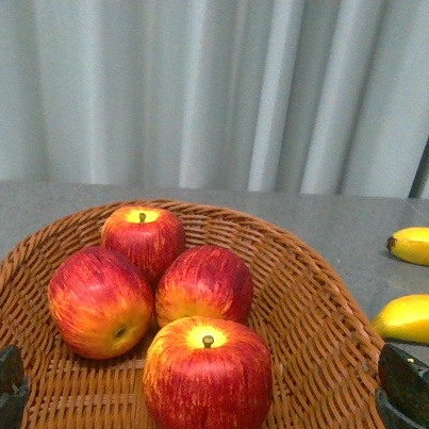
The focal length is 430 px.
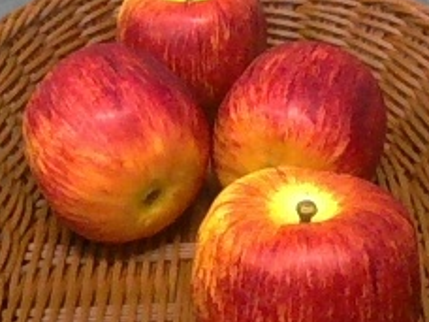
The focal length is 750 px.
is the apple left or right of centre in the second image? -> left
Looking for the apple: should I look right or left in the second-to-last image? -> left
